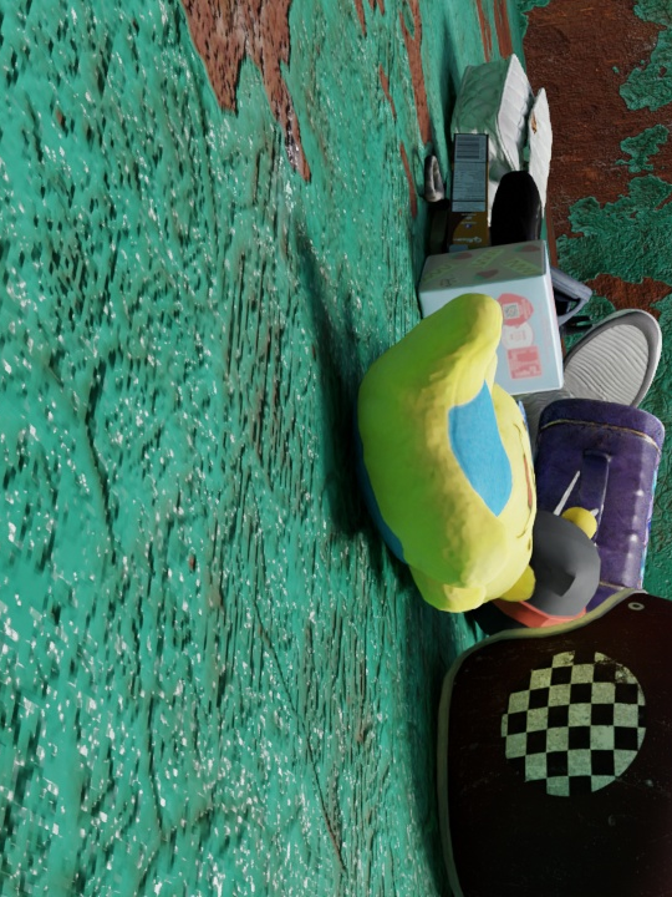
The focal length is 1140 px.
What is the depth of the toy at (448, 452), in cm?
61.8
